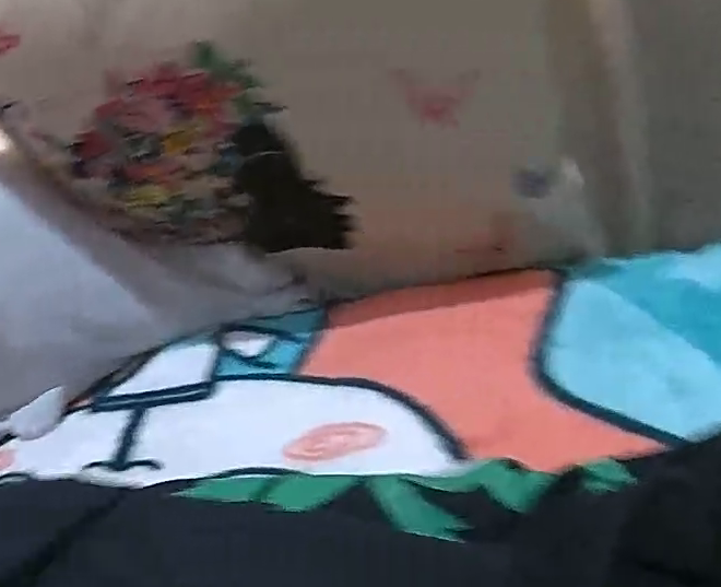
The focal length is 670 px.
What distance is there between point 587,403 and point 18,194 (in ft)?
1.105

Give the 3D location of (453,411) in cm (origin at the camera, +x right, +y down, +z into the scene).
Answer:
(4.0, 5.0, 28.2)

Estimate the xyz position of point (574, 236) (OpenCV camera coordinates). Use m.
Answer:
(0.119, -0.036, 0.367)

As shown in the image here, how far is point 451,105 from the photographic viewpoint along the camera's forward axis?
0.981 ft

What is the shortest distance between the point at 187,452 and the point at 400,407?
0.343 feet

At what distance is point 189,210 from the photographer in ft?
1.173

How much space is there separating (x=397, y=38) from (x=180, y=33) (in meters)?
0.093

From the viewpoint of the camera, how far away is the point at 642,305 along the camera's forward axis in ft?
1.026

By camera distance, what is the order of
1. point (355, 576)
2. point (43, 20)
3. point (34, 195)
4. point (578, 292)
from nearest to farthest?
point (355, 576) → point (43, 20) → point (578, 292) → point (34, 195)

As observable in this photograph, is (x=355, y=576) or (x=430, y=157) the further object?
(x=430, y=157)

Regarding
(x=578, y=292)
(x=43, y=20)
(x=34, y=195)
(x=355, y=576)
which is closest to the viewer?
(x=355, y=576)

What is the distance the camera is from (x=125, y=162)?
0.340 meters

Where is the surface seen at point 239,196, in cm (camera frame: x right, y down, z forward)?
(-6.1, -5.2, 34.2)

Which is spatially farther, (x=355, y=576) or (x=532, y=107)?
(x=532, y=107)

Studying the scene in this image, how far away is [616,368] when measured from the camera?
280 mm

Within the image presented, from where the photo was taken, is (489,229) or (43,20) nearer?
(43,20)

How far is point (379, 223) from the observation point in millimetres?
351

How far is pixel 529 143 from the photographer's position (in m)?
0.320

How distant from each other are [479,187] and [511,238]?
0.139 feet

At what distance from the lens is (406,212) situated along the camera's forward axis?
34.6 cm

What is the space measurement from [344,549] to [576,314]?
19.4 cm

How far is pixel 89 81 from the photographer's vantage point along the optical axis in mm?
304

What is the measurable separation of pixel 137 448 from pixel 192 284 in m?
0.116
